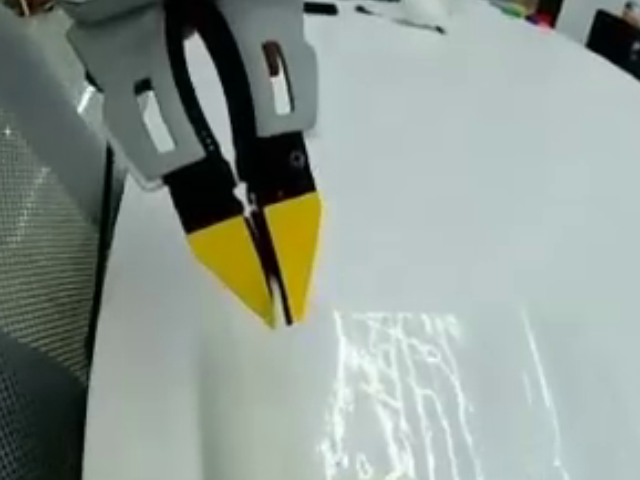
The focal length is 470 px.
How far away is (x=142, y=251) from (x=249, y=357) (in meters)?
0.10

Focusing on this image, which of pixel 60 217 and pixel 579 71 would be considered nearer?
pixel 60 217

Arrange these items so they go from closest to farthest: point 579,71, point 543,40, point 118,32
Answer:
point 118,32
point 579,71
point 543,40

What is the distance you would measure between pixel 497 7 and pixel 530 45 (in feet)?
2.01

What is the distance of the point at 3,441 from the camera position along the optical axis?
0.16 meters

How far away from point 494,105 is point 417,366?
1.408 feet

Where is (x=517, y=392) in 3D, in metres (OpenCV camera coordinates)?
(0.102, 0.076, 0.216)

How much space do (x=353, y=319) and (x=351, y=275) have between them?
0.03 meters

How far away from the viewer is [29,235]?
0.764 feet

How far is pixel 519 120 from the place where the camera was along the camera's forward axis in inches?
20.28

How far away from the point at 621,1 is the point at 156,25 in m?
2.78

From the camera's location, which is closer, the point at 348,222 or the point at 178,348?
the point at 178,348

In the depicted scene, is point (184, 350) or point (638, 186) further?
point (638, 186)

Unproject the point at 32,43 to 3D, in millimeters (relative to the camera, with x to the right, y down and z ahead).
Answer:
(-204, -151, 271)

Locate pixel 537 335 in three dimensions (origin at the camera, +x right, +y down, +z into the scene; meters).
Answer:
(0.128, 0.053, 0.250)

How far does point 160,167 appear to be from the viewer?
0.496 feet

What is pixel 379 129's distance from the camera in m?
0.42

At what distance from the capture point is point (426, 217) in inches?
12.69

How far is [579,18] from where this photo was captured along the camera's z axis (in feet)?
7.24

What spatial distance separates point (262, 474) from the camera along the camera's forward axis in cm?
17.0

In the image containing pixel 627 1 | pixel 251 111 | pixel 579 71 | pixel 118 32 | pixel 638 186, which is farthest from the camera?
pixel 627 1

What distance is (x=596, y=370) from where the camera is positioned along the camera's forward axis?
23.4cm

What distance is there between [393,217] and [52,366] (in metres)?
0.23
